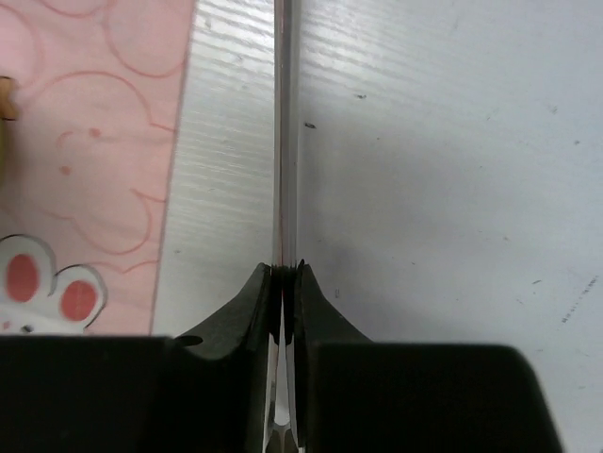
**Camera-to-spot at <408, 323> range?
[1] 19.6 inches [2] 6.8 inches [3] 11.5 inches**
[2]

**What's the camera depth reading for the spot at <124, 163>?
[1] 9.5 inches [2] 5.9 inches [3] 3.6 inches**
[2]

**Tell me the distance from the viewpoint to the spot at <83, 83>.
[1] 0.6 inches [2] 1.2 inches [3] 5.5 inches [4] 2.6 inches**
[3]

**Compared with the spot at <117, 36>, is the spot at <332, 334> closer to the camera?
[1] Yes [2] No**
[1]

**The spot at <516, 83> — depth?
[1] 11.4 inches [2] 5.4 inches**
[2]

